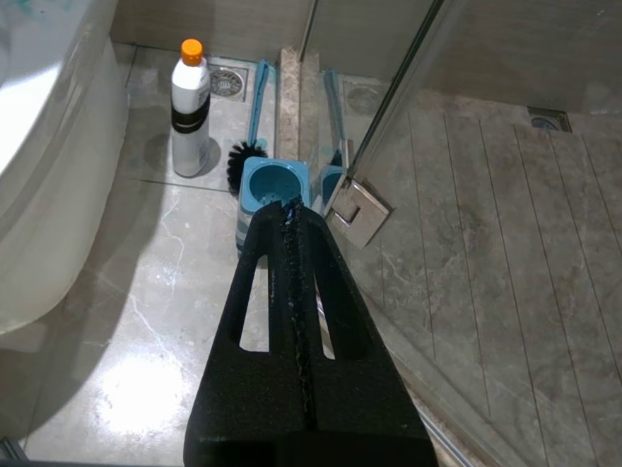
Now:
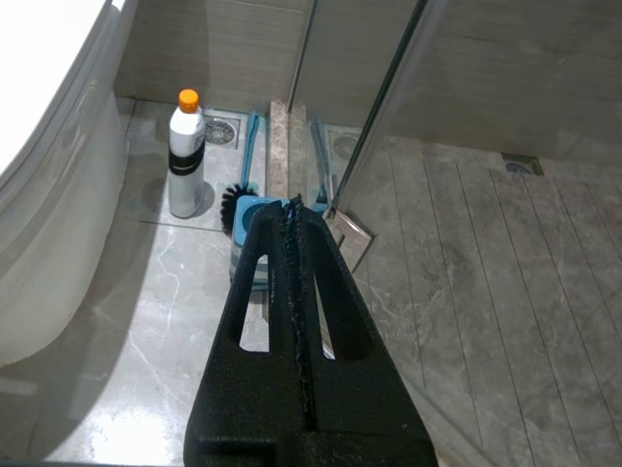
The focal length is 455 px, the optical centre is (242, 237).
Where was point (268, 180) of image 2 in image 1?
[278, 136]
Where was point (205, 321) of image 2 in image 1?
[210, 287]
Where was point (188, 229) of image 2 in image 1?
[193, 189]
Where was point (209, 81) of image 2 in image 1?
[215, 25]
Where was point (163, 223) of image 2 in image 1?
[167, 183]
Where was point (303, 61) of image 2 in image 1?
[318, 4]
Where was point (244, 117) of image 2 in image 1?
[252, 66]
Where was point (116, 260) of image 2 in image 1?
[118, 221]
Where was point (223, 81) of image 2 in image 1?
[229, 25]
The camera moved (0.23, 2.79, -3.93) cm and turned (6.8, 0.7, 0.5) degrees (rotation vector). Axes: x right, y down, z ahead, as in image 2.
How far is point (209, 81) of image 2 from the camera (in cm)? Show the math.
Same point in image 1: (215, 25)
Lens distortion: small
Corrected for the turn = (215, 25) rotated by (-6.8, -0.7, -0.5) degrees = (209, 88)
Disparity in y = 88 - 81 = 7 px, too small to triangulate
Depth ≈ 102.6 cm
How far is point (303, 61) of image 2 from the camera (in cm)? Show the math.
Same point in image 1: (318, 4)
Lens distortion: small
Corrected for the turn = (318, 4) rotated by (-6.8, -0.7, -0.5) degrees = (307, 68)
Disparity in y = 68 - 61 = 7 px, too small to triangulate
Depth ≈ 93.5 cm
